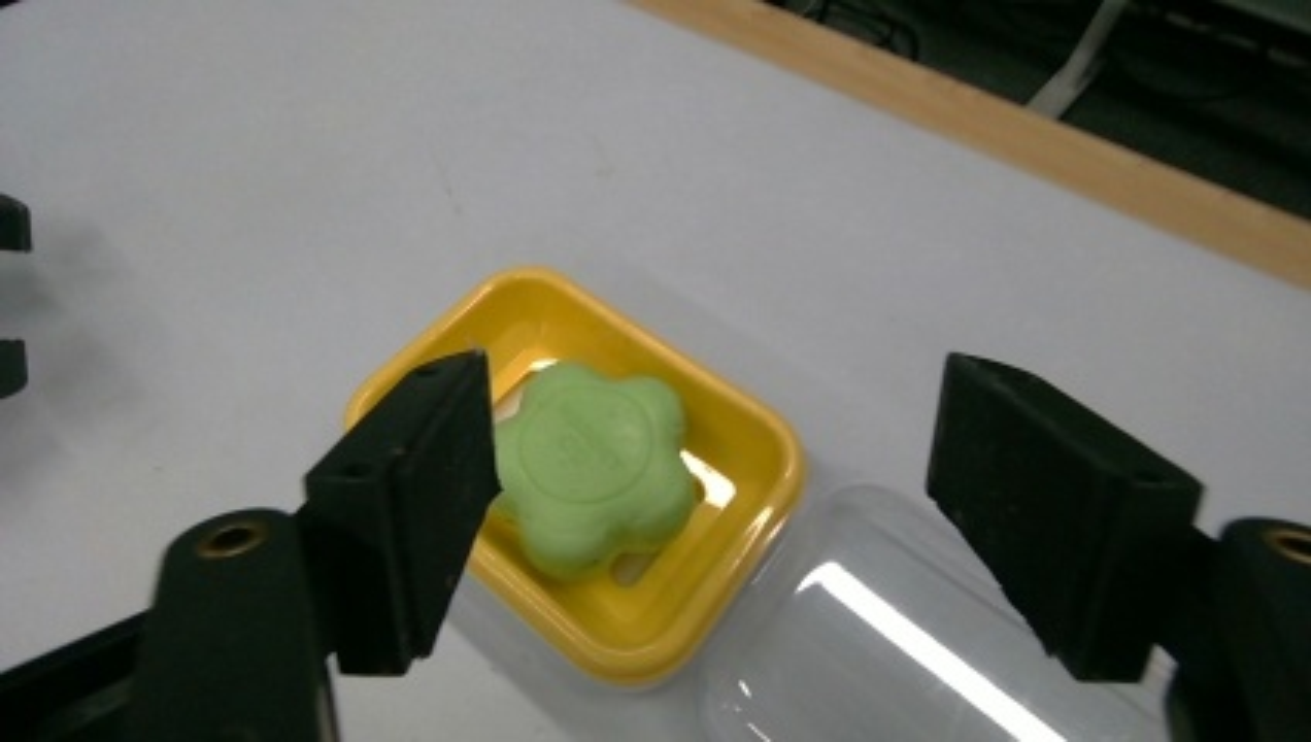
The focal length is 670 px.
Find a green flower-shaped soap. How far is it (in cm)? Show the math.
Location: (598, 499)
Edges: (576, 367), (605, 559)
Apparent span = sqrt((605 - 576)^2 + (559 - 367)^2) = 194 px
Physical span ≈ 5.8 cm
Depth = focal length * physical span / apparent span = 670 * 5.8 / 194 = 20.0 cm
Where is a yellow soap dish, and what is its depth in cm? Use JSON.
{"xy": [626, 622], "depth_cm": 20.0}
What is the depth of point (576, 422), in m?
0.20
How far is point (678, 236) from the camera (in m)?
0.30
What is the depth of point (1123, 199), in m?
0.32
